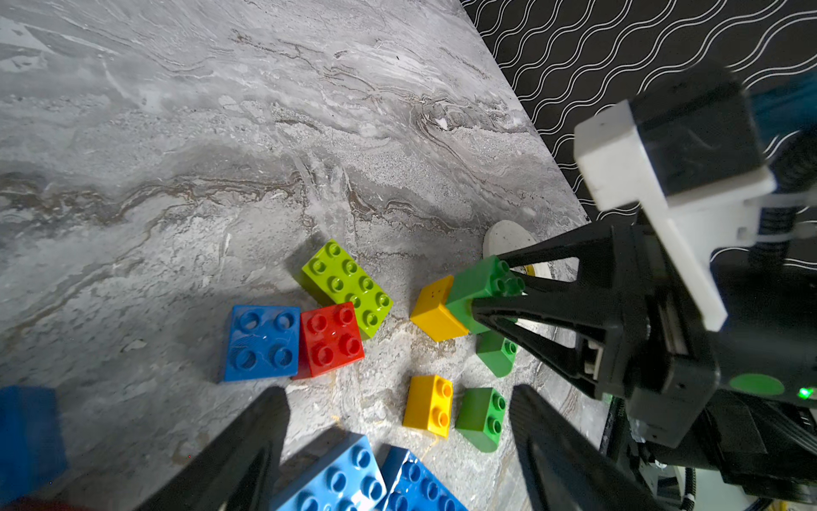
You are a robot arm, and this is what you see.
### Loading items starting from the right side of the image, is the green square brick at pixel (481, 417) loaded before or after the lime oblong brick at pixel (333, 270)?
before

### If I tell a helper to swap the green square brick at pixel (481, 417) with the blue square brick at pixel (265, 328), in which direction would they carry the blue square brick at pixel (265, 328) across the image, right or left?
right

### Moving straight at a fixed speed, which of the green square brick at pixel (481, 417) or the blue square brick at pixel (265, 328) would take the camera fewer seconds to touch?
the blue square brick

